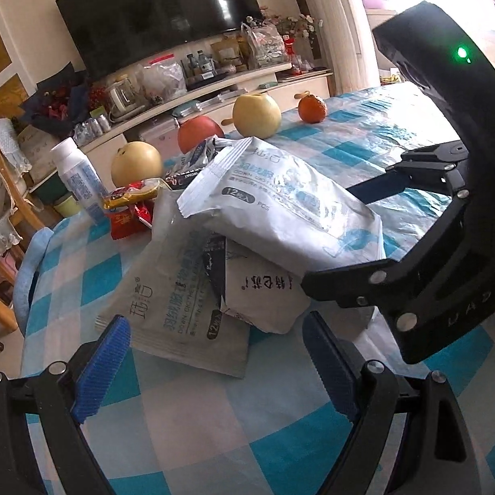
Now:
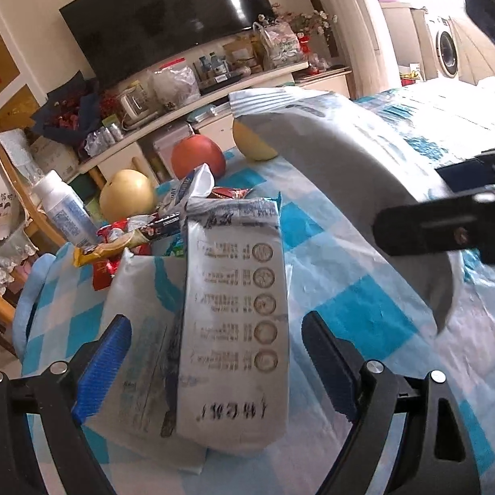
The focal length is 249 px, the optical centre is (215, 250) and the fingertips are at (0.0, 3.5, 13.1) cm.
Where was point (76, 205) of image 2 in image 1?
[90, 170]
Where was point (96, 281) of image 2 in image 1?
[115, 231]
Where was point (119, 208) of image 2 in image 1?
[132, 173]
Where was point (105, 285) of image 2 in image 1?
[125, 234]
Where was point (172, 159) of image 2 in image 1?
[178, 136]
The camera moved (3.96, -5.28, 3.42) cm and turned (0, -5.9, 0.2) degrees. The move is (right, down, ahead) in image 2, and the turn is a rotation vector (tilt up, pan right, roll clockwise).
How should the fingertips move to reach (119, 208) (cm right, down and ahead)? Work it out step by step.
Match in image 1: (132, 173)
Lens distortion: small
Without the rotation = (132, 173) rotated by (0, 5.9, -0.2) degrees = (159, 175)
Parallax in x = 159 - 119 = 40 px
Pixels from centre = 159 - 215 = -56 px
Depth = (focal length * move right - pixels from centre * move ahead) / parallax = (249 * 3.96 - (-56) * 3.42) / 40 = (986.04 - (-191.52)) / 40 = 1177.56 / 40 = 29.4 cm
Right of the camera: about -12.2 cm
Down from the camera: about -5.3 cm
Offset = (right, down, depth) - fingertips = (-12.2, -5.3, 29.4) - (0.0, 3.5, 13.1) = (-12.2, -8.8, 16.3) cm
Between the fingers? no
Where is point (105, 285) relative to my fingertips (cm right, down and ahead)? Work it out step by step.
Match in image 1: (125, 234)
Lens distortion: too large to triangulate
Depth by eye: about 24.3 cm
Right of the camera: about -11.6 cm
Down from the camera: about 3.8 cm
Offset = (right, down, depth) - fingertips = (-11.6, 3.8, 24.3) - (0.0, 3.5, 13.1) = (-11.6, 0.3, 11.2) cm
Between the fingers? no
